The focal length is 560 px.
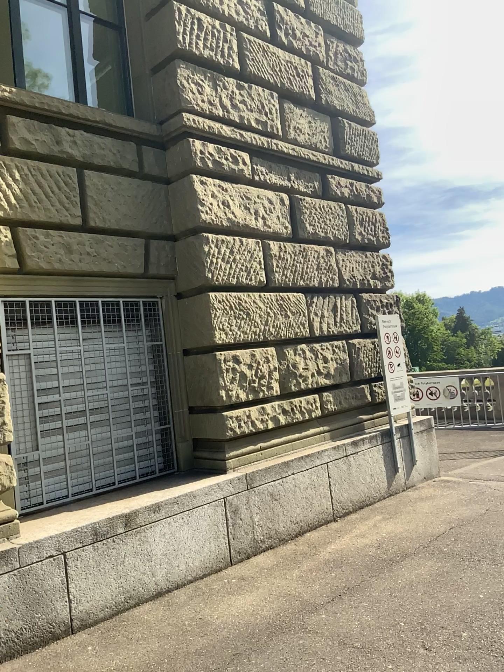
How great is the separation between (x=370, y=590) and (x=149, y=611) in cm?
141

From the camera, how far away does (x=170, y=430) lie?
16.2ft

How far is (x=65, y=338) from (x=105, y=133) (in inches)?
65.8

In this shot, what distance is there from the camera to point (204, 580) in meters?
3.99

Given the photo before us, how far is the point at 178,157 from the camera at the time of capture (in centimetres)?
482

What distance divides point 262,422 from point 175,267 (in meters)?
1.55

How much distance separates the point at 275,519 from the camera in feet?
15.4

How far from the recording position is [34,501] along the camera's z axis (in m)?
3.98

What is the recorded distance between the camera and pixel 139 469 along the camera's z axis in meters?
4.71

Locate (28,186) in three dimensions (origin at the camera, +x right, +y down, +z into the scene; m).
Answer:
(-1.60, -1.03, 4.05)

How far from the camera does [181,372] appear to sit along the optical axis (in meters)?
4.88

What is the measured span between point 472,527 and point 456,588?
114cm

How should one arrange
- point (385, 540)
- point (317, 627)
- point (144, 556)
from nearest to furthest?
point (317, 627) < point (144, 556) < point (385, 540)

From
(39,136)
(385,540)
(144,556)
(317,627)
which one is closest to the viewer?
(317,627)

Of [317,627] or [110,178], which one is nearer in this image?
[317,627]

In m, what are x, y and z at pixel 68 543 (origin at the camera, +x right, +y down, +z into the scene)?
(-1.12, 1.31, 3.43)

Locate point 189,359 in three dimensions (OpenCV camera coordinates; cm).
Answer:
(-53, 27, 484)

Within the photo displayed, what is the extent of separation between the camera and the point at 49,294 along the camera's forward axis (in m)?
4.19

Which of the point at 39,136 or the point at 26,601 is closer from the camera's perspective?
the point at 26,601

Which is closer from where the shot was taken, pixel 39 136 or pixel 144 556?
pixel 144 556

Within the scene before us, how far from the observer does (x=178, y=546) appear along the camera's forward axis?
4.00 m

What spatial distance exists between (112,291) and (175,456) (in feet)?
5.06

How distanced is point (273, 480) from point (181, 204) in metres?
2.47
